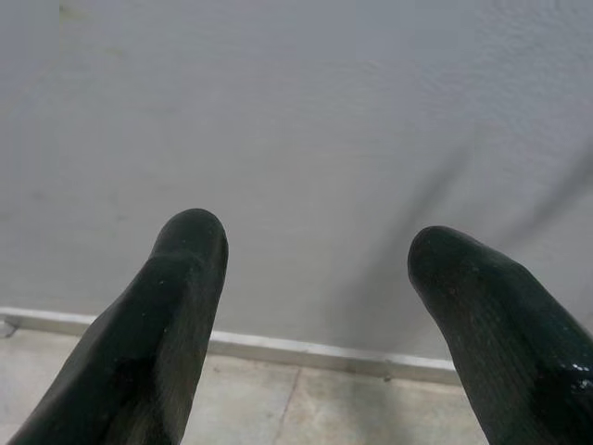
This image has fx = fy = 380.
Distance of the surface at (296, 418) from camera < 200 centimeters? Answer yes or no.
yes
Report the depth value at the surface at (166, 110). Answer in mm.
approx. 341 millimeters
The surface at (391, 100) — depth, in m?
approx. 0.301 meters
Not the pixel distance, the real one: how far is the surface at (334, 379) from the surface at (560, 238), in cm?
approx. 51.6 centimeters
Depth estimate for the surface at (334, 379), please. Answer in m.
approx. 0.764 meters
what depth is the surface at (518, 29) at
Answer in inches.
approx. 9.9 inches
